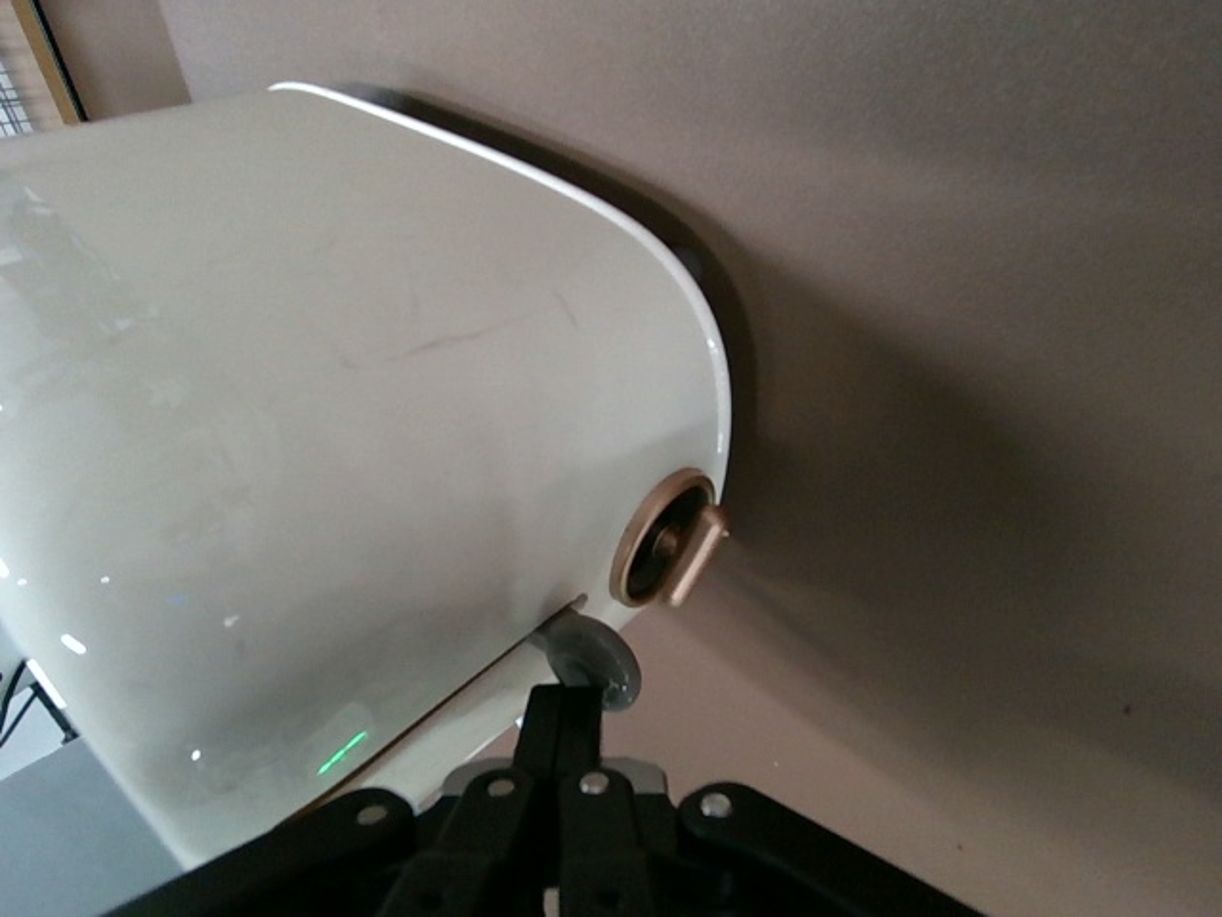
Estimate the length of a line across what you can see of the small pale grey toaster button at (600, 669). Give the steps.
Actual span: about 2.5 cm
Endpoints: (550, 619), (632, 701)
Apparent span = sqrt((632 - 550)^2 + (701 - 619)^2) = 116 px
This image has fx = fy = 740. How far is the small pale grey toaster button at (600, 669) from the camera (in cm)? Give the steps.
Depth = focal length * actual span / apparent span = 740 * 2.5 / 116 = 15.9 cm
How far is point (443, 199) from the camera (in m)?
0.179
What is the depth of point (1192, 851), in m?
0.169
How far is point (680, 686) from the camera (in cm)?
29.8
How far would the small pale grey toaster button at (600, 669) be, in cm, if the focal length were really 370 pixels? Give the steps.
Depth = focal length * actual span / apparent span = 370 * 2.5 / 116 = 8.0 cm
